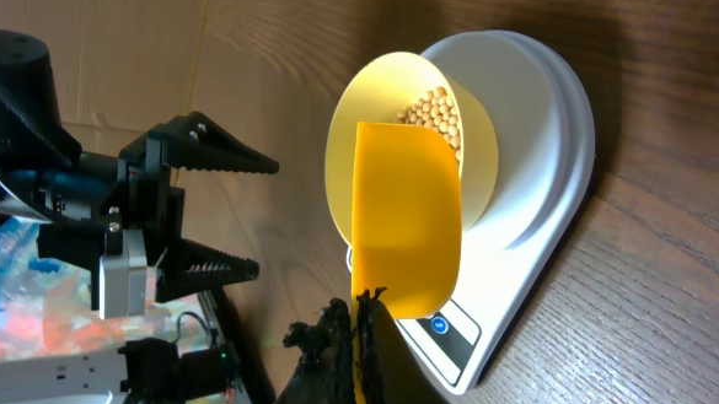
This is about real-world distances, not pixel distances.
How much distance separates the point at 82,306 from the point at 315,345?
3.822 ft

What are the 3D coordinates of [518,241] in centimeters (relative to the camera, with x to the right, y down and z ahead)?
(8.6, 2.1, 22.0)

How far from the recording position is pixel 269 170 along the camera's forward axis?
28.7cm

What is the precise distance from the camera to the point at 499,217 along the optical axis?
22.1cm

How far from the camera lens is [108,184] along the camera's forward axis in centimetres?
26.2

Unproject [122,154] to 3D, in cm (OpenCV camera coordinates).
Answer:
(-15.6, -3.1, 25.4)

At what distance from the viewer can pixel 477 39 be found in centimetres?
23.4

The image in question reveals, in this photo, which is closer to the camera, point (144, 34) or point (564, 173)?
point (564, 173)

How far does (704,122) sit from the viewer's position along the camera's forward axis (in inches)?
7.18

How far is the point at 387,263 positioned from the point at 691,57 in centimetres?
18.3

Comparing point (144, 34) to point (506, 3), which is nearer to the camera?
point (506, 3)

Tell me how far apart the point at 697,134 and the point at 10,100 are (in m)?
0.36

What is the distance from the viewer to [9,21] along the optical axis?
69.6cm

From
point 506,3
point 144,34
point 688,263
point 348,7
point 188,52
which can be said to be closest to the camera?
point 688,263

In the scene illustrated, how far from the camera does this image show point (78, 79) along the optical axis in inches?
30.90

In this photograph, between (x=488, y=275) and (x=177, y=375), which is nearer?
(x=488, y=275)

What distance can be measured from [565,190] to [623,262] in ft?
0.15

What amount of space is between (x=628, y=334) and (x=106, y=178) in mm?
322

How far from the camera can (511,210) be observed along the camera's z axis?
21.6 cm

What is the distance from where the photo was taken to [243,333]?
594 millimetres

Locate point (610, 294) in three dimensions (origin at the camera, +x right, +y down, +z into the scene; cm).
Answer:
(12.9, 4.8, 21.1)

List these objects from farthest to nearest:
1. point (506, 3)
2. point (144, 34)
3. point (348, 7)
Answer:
1. point (144, 34)
2. point (348, 7)
3. point (506, 3)

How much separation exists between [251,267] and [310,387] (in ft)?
0.91
